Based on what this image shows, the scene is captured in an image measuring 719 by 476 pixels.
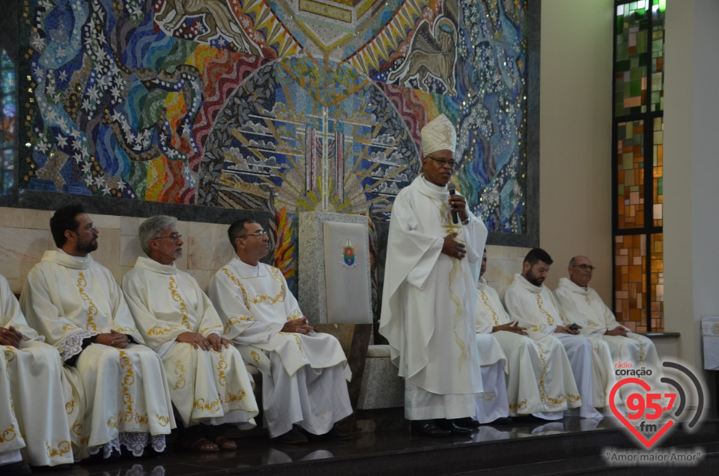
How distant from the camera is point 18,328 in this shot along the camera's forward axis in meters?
5.16

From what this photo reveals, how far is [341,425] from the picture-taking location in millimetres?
6516

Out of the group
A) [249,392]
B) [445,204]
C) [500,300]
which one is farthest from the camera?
[500,300]

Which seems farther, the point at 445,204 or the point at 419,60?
the point at 419,60

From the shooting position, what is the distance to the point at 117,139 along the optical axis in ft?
22.3

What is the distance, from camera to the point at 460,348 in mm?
6453

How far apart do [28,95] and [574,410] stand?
197 inches

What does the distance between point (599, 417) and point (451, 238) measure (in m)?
2.26

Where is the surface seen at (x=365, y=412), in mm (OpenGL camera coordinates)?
(46, -1254, -6703)

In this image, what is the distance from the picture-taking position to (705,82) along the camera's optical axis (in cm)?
963

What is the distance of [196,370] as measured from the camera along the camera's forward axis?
559 centimetres

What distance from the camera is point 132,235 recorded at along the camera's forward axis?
6.64m

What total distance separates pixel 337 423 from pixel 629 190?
17.7 feet

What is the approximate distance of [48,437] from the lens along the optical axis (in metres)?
4.80

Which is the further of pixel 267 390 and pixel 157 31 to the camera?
pixel 157 31

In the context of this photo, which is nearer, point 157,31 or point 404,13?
point 157,31

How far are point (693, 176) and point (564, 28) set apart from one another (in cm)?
215

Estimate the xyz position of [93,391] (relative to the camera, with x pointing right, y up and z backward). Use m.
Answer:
(-1.46, -0.84, -5.12)

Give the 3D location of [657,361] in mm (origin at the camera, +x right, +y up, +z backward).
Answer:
(2693, -1118, -8438)

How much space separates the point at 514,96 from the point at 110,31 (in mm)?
4440

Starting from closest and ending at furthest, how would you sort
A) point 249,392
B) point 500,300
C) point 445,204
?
point 249,392 < point 445,204 < point 500,300

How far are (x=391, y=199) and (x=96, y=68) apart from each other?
2944 millimetres

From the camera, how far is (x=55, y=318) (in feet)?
17.8
